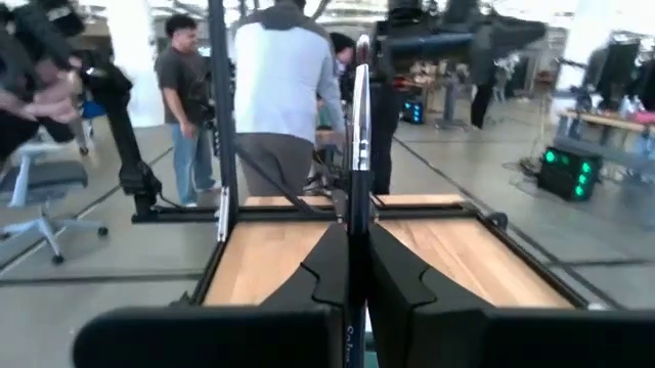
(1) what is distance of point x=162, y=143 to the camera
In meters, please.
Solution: ~4.740 m
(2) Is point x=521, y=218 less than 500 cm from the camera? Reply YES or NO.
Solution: YES
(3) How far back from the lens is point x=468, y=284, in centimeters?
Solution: ~68.0 cm
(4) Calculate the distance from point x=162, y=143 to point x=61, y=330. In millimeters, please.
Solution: ~3526 mm
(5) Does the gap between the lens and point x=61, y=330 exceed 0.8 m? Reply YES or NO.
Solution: YES
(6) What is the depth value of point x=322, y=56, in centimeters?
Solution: ~161.8 cm
